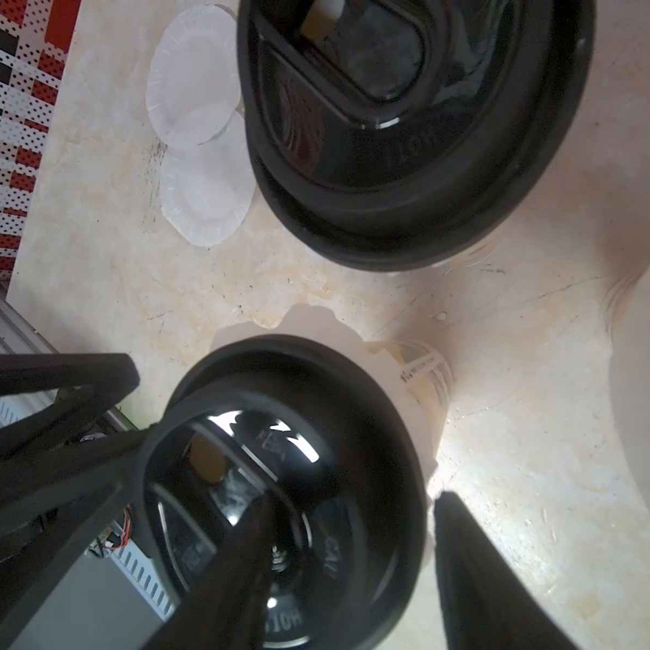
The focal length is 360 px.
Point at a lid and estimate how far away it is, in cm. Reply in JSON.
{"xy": [408, 116], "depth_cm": 8.0}
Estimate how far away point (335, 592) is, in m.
0.089
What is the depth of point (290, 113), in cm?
9.0
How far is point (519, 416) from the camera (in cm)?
24.2
